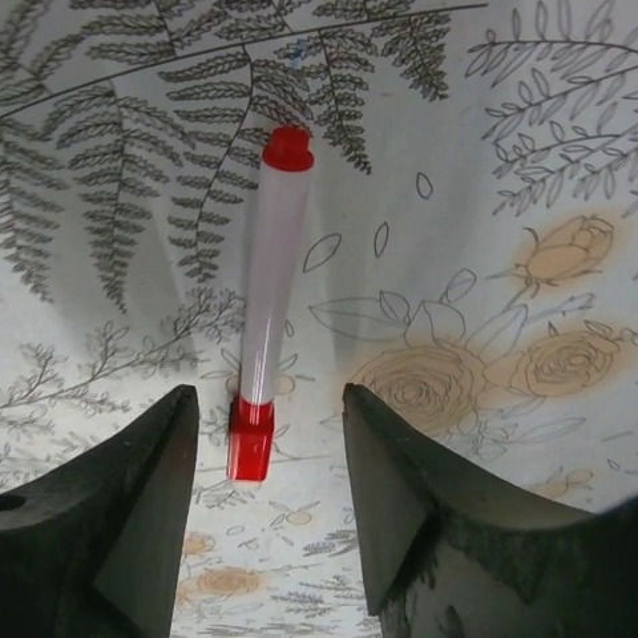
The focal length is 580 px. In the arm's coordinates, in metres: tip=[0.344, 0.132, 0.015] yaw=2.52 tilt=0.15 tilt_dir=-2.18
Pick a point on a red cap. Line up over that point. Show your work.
Red cap: at (253, 418)
Spot straight below the gripper: (269, 387)
Offset right in the picture ≈ -0.004 m
Offset up in the picture ≈ -0.009 m
Picture right, in the arm's axes = (cos(yaw), sin(yaw)) = (cos(2.52), sin(2.52)) = (-0.813, 0.582)
Picture up, in the arm's axes = (-sin(yaw), cos(yaw)) = (-0.582, -0.813)
Move = offset right × picture right + offset up × picture up = -0.004 × (-0.813, 0.582) + (-0.009) × (-0.582, -0.813) = (0.008, 0.005) m
New position = tip + move = (0.344, 0.132) + (0.008, 0.005) = (0.352, 0.137) m
Distance to move = √(0.008² + 0.005²) = 0.009 m
Lined up to begin with (within 0.02 m)? 0.009 < 0.02, so yes
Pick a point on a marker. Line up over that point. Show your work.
Marker: at (289, 160)
Spot straight below the gripper: (269, 387)
Offset right in the picture ≈ 0.005 m
Offset up in the picture ≈ 0.064 m
Picture right, in the arm's axes = (cos(yaw), sin(yaw)) = (cos(2.52), sin(2.52)) = (-0.813, 0.582)
Picture up, in the arm's axes = (-sin(yaw), cos(yaw)) = (-0.582, -0.813)
Move = offset right × picture right + offset up × picture up = 0.005 × (-0.813, 0.582) + 0.064 × (-0.582, -0.813) = (-0.041, -0.049) m
New position = tip + move = (0.344, 0.132) + (-0.041, -0.049) = (0.303, 0.083) m
Distance to move = √((-0.041)² + (-0.049)²) = 0.064 m
Lined up to begin with (within 0.02 m)? 0.064 ≥ 0.02, so no
